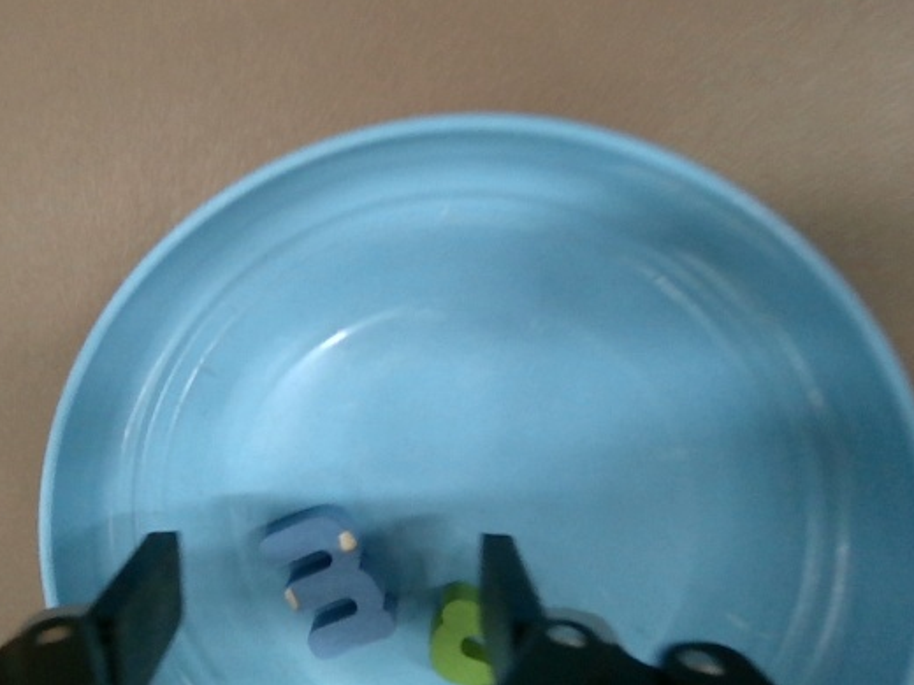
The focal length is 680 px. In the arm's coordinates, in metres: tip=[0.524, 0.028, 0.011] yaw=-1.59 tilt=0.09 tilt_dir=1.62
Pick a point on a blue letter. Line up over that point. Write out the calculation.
Blue letter: at (326, 578)
Going straight down, the gripper lands at: (332, 575)
Gap right in the image ~ -0.002 m
Gap up in the image ~ -0.001 m
Image right, in the arm's axes = (cos(yaw), sin(yaw)) = (cos(-1.59), sin(-1.59)) = (-0.019, -1.000)
Image up, in the arm's axes = (-sin(yaw), cos(yaw)) = (1.000, -0.019)
Move = gap right * image right + gap up * image up = -0.002 * (-0.019, -1.000) + (-0.001) * (1.000, -0.019) = (-0.001, 0.002) m
Target = tip + move = (0.524, 0.028) + (-0.001, 0.002) = (0.523, 0.030) m
Distance to move = sqrt((-0.001)**2 + 0.002**2) = 0.002 m
Lined up already (within 0.02 m)? 0.002 < 0.02, so yes
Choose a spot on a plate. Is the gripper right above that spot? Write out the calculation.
Plate: at (507, 341)
Going straight down, the gripper lands at: (332, 575)
Gap right in the image ~ 0.044 m
Gap up in the image ~ 0.058 m
Image right, in the arm's axes = (cos(yaw), sin(yaw)) = (cos(-1.59), sin(-1.59)) = (-0.019, -1.000)
Image up, in the arm's axes = (-sin(yaw), cos(yaw)) = (1.000, -0.019)
Move = gap right * image right + gap up * image up = 0.044 * (-0.019, -1.000) + 0.058 * (1.000, -0.019) = (0.057, -0.045) m
Target = tip + move = (0.524, 0.028) + (0.057, -0.045) = (0.581, -0.017) m
Distance to move = sqrt(0.057**2 + (-0.045)**2) = 0.073 m
Lined up (within 0.02 m)? 0.073 >= 0.02, so no
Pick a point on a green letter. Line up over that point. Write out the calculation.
Green letter: at (457, 640)
Going straight down, the gripper lands at: (332, 575)
Gap right in the image ~ 0.030 m
Gap up in the image ~ -0.015 m
Image right, in the arm's axes = (cos(yaw), sin(yaw)) = (cos(-1.59), sin(-1.59)) = (-0.019, -1.000)
Image up, in the arm's axes = (-sin(yaw), cos(yaw)) = (1.000, -0.019)
Move = gap right * image right + gap up * image up = 0.030 * (-0.019, -1.000) + (-0.015) * (1.000, -0.019) = (-0.016, -0.030) m
Target = tip + move = (0.524, 0.028) + (-0.016, -0.030) = (0.508, -0.002) m
Distance to move = sqrt((-0.016)**2 + (-0.030)**2) = 0.034 m
Lined up already (within 0.02 m)? 0.034 >= 0.02, so no
